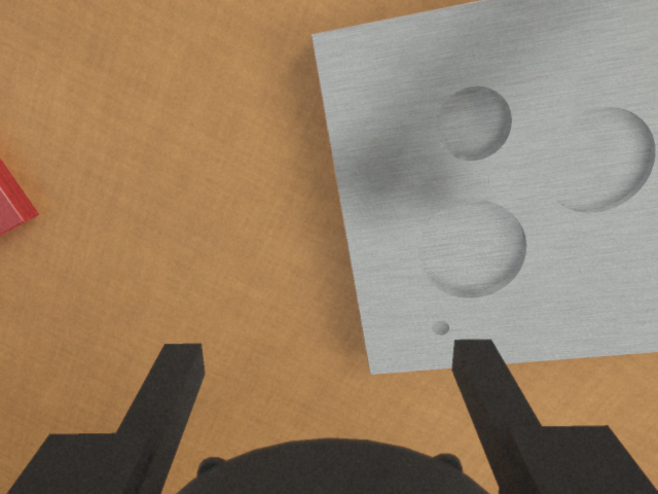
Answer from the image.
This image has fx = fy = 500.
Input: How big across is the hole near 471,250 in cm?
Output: 4.4cm
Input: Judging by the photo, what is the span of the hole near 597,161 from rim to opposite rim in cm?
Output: 4.0cm
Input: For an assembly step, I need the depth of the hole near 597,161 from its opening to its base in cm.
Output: 0.4cm
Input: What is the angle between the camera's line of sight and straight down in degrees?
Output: 22°
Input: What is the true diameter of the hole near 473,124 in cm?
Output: 2.8cm
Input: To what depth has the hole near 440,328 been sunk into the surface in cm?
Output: 0.3cm
